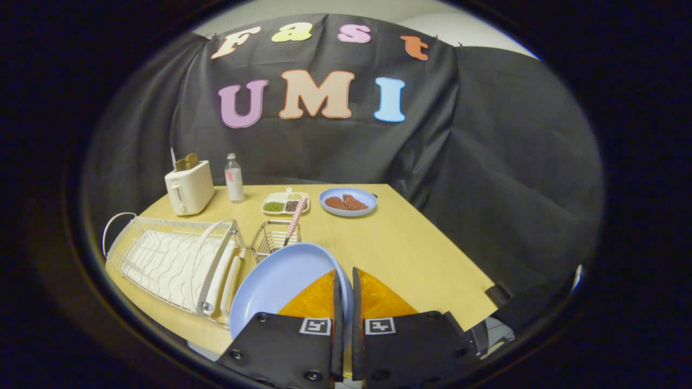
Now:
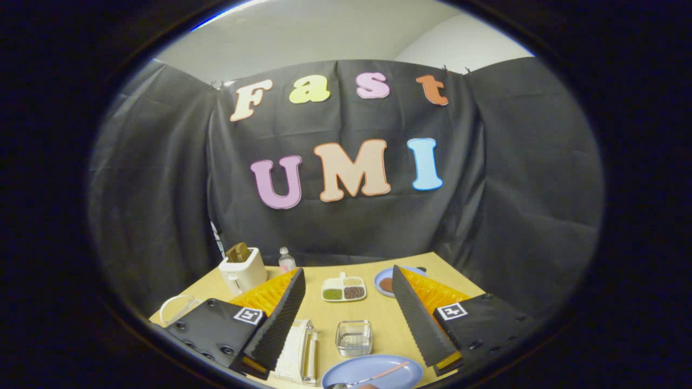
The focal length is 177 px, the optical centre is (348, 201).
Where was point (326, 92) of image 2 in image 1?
[308, 34]
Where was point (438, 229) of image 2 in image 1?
[395, 161]
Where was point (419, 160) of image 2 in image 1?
[384, 95]
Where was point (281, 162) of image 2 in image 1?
[248, 85]
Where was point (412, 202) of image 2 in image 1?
[371, 131]
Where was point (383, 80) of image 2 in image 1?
[366, 31]
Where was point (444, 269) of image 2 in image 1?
[396, 199]
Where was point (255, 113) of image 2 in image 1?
[236, 50]
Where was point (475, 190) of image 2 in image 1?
[438, 135]
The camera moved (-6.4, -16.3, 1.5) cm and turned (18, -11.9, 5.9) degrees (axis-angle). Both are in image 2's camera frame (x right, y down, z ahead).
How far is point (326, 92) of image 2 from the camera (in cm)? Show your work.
In image 1: (308, 34)
Lens distortion: too large to triangulate
Depth ≈ 82.2 cm
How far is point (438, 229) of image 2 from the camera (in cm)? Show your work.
In image 1: (395, 161)
Lens distortion: too large to triangulate
Depth ≈ 88.2 cm
